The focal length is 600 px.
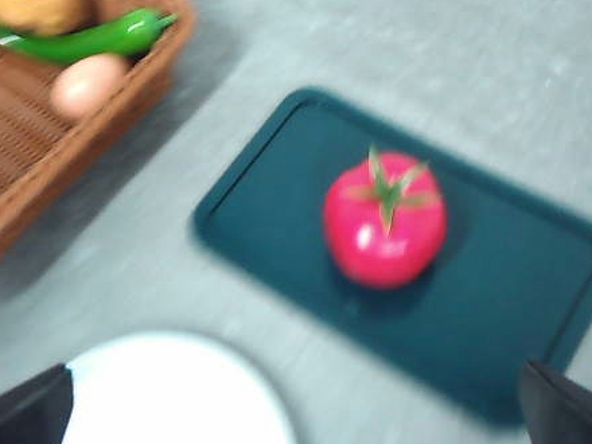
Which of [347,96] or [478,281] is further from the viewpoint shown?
[347,96]

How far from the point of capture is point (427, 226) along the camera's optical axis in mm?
360

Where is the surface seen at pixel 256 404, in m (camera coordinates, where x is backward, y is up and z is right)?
(-0.373, -0.113, -0.025)

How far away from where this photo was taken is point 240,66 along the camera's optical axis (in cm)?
50.4

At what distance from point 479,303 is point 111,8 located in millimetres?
364

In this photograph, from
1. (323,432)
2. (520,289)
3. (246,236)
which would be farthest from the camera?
(246,236)

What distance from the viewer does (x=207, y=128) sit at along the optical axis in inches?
18.87

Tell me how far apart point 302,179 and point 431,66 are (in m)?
0.146

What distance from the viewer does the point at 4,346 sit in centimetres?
41.3

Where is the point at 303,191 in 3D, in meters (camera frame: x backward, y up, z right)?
(-0.446, 0.022, 0.005)

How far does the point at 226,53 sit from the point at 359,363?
0.281m

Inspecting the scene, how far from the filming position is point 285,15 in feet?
1.723

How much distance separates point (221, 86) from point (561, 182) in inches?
10.66

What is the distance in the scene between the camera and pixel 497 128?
1.515 ft

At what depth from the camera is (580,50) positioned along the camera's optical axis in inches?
19.21

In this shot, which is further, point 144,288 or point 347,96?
point 347,96

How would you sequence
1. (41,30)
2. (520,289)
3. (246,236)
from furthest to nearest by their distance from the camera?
(41,30)
(246,236)
(520,289)

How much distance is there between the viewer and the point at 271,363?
395mm

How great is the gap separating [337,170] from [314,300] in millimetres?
104

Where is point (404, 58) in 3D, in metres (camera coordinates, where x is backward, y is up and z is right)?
(-0.497, 0.133, 0.088)

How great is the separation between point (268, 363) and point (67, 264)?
16.4cm

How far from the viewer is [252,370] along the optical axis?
0.394 metres

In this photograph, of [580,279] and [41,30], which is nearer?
[580,279]
